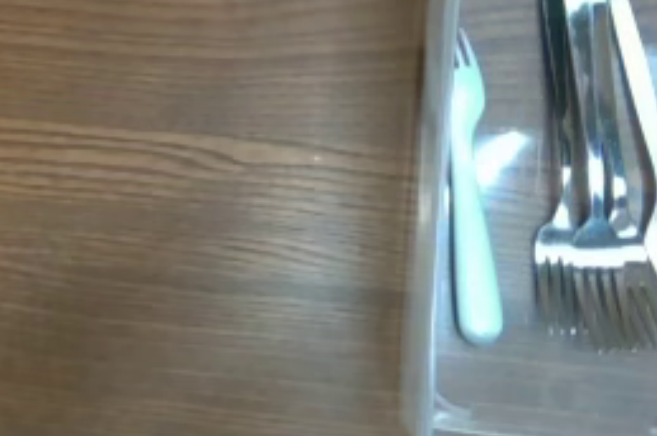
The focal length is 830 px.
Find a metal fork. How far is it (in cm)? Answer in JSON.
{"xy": [607, 244], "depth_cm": 40.6}
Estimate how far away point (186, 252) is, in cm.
41.8
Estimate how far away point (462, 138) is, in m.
0.41
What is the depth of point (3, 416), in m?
0.41
